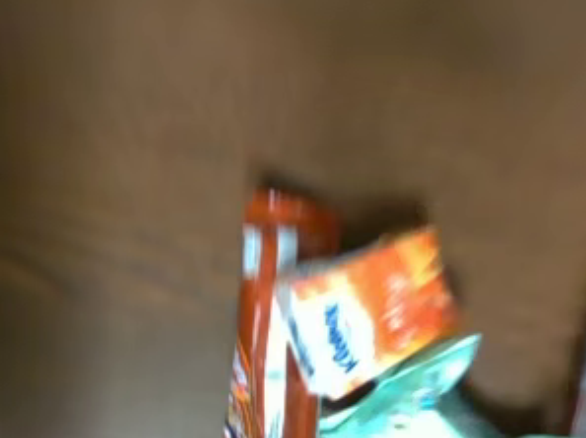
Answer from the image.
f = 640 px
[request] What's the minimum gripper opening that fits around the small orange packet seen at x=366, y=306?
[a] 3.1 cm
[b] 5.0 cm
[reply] [b] 5.0 cm
